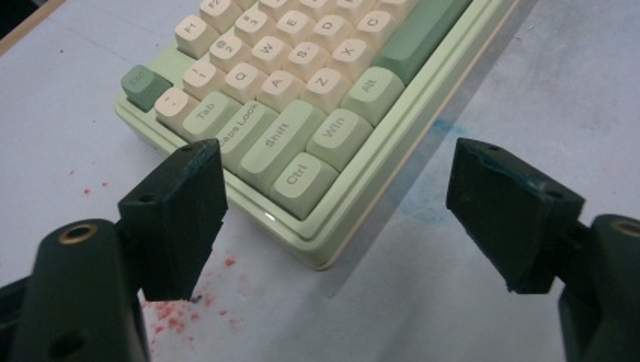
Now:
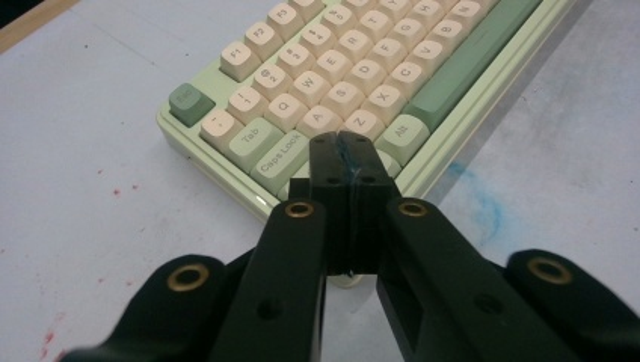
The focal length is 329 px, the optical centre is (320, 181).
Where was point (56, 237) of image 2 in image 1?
[28, 243]
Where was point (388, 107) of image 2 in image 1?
[353, 62]
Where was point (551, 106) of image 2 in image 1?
[551, 43]
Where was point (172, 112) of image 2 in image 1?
[129, 98]
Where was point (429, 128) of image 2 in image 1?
[402, 79]
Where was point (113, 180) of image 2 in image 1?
[84, 179]
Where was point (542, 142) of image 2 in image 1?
[542, 84]
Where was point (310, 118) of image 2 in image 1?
[269, 85]
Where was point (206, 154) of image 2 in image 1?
[163, 138]
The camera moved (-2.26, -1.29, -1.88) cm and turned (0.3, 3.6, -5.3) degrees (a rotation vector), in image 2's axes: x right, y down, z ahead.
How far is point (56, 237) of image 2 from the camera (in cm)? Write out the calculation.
In image 1: (28, 243)
Lens distortion: small
Without the rotation = (28, 243) rotated by (-0.3, -3.6, 5.3) degrees = (-16, 219)
Shift in x = -16 - 56 = -72 px
Pixels from centre = -16 - 320 = -336 px
Depth = (focal length × move right - pixels from centre × move ahead) / shift = (329 × (-2.26) - (-336) × (-1.88)) / (-72) = (-743.54 - 631.68) / (-72) = -1375.22 / (-72) = 19.1 cm
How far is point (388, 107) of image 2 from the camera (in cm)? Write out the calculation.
In image 1: (353, 62)
Lens distortion: small
Without the rotation = (353, 62) rotated by (-0.3, -3.6, 5.3) degrees = (343, 67)
Shift in x = 343 - 388 = -45 px
Pixels from centre = 343 - 320 = 23 px
Depth = (focal length × move right - pixels from centre × move ahead) / shift = (329 × (-2.26) - 23 × (-1.88)) / (-45) = (-743.54 - (-43.24)) / (-45) = -700.3 / (-45) = 15.6 cm
